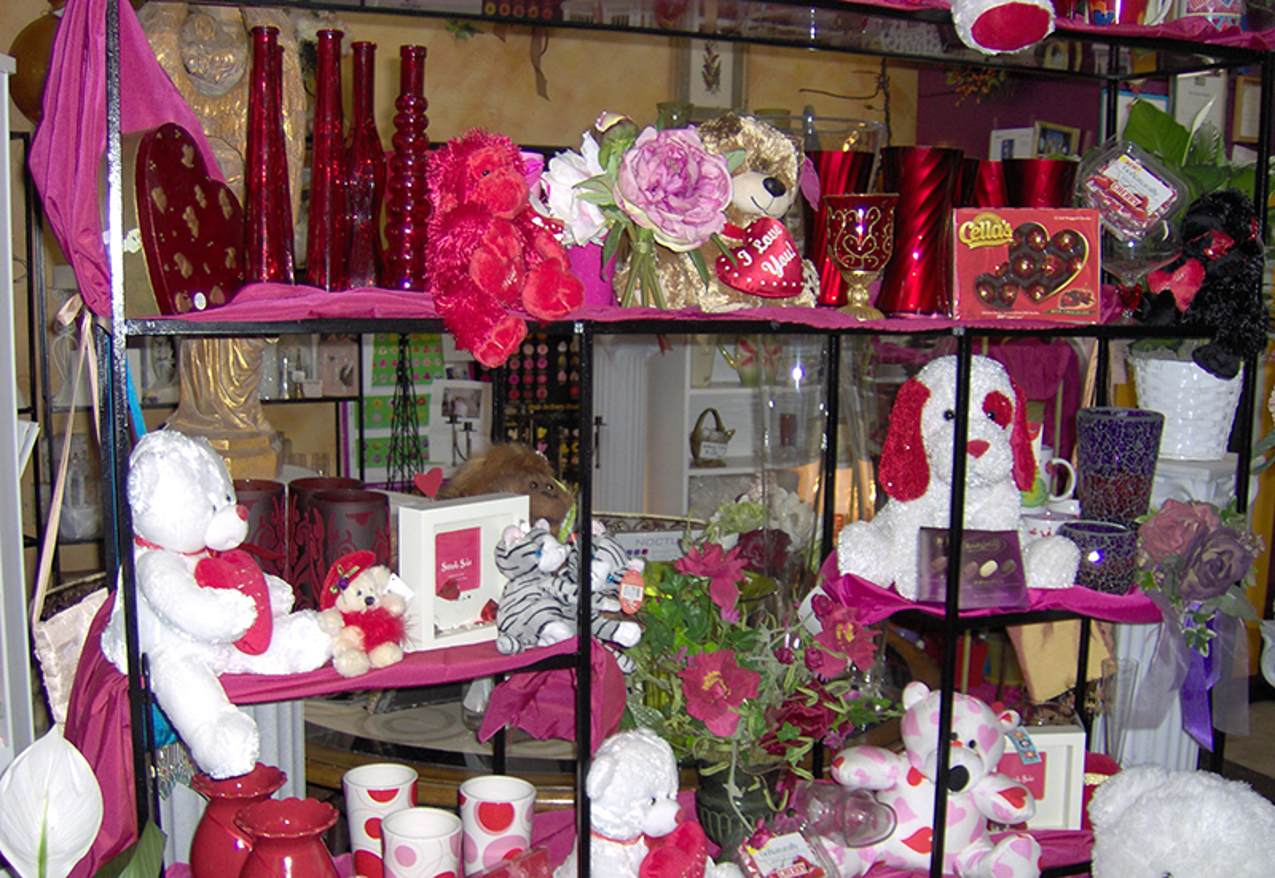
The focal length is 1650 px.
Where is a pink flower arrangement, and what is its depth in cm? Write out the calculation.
Position in the image: (745, 666)
Opposite edges: (639, 619), (878, 721)
Size in the image = √((878 - 639)² + (721 - 619)²) = 260 px
True size ≈ 33.4 cm
Distance = focal length × true size / size in the image = 1650 × 33.4 / 260 = 212.0 cm
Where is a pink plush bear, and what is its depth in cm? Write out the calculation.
Position in the image: (491, 249)
Opposite edges: (467, 133), (513, 349)
Size in the image = √((513 - 467)² + (349 - 133)²) = 221 px
True size ≈ 24.1 cm
Distance = focal length × true size / size in the image = 1650 × 24.1 / 221 = 179.9 cm
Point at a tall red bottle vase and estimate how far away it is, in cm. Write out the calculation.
Position in the image: (329, 174)
Opposite edges: (325, 289), (329, 31)
Size in the image = √((329 - 325)² + (289 - 31)²) = 258 px
True size ≈ 29.0 cm
Distance = focal length × true size / size in the image = 1650 × 29.0 / 258 = 185.5 cm
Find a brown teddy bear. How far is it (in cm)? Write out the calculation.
Position in the image: (746, 228)
Opposite edges: (727, 309), (768, 125)
Size in the image = √((768 - 727)² + (309 - 125)²) = 189 px
True size ≈ 22.8 cm
Distance = focal length × true size / size in the image = 1650 × 22.8 / 189 = 199.0 cm
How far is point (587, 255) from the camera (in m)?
1.974
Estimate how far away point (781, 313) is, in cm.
197.5
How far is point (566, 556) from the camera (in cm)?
197.9
